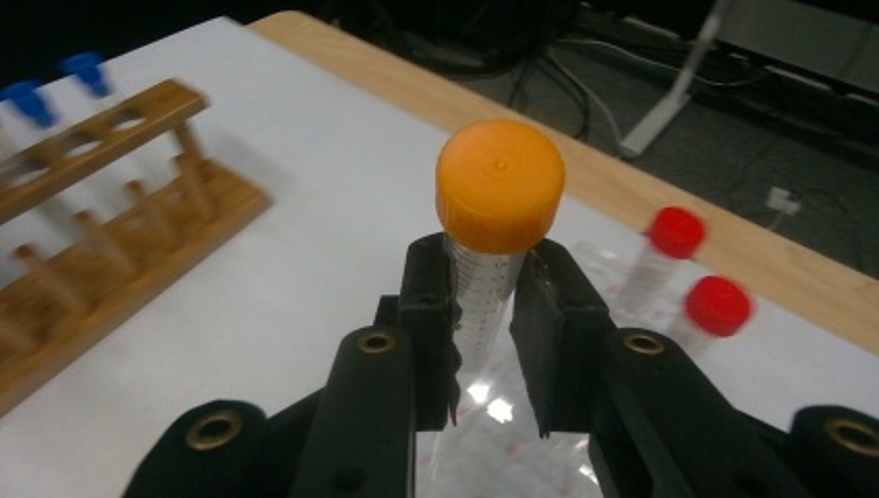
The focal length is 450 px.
How far off is the wooden peg stand from whoever took this picture? Around 27.8 cm.
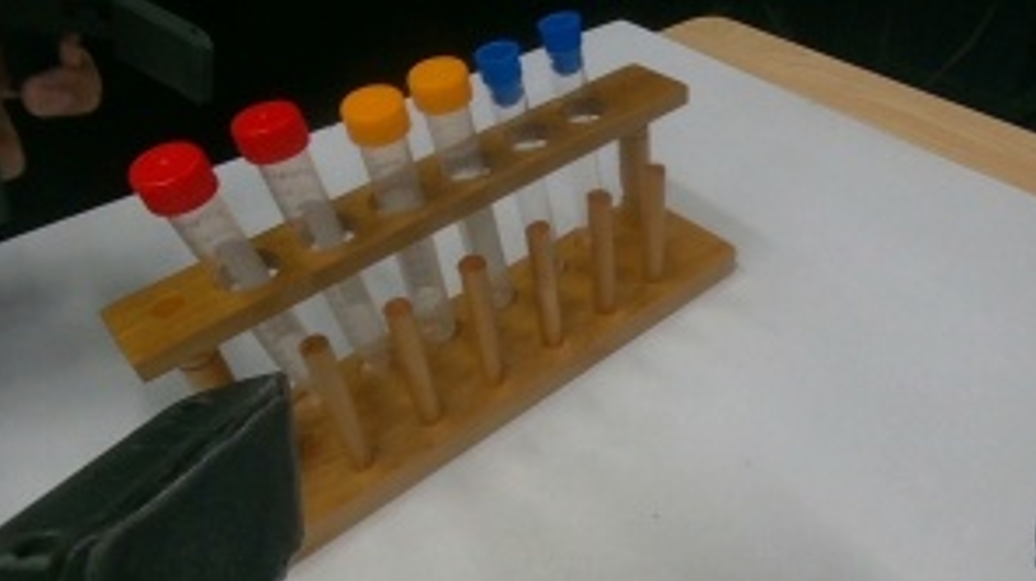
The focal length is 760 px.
How far off is the wooden peg stand from whoever took this picture? Around 29.5 cm.
